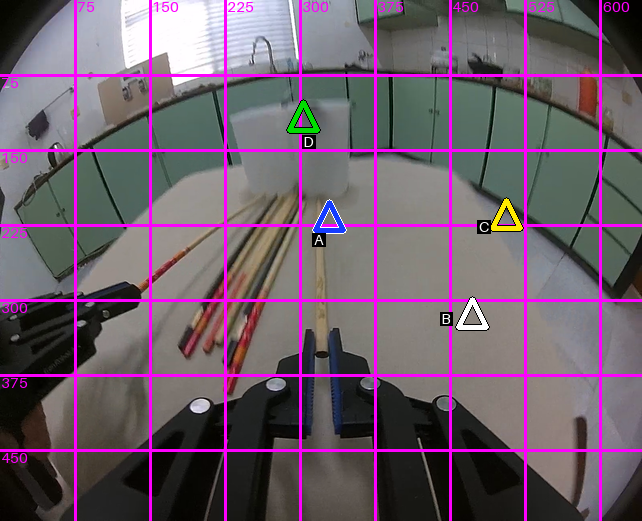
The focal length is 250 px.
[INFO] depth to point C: 116.0 cm
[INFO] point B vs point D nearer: Point B
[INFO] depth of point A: 27.6 cm
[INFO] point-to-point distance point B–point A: 18.3 cm
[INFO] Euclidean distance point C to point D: 149.4 cm
